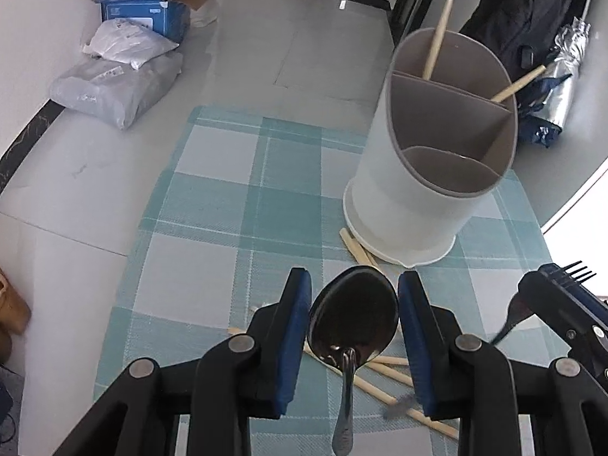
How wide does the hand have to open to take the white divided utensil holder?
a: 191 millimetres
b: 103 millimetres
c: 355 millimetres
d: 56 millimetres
b: 103 millimetres

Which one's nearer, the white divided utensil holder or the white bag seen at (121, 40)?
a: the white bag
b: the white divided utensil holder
b: the white divided utensil holder

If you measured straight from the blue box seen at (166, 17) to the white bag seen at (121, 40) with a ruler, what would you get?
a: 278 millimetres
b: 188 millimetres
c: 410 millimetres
b: 188 millimetres

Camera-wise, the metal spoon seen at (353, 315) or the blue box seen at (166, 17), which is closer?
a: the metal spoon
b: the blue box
a: the metal spoon

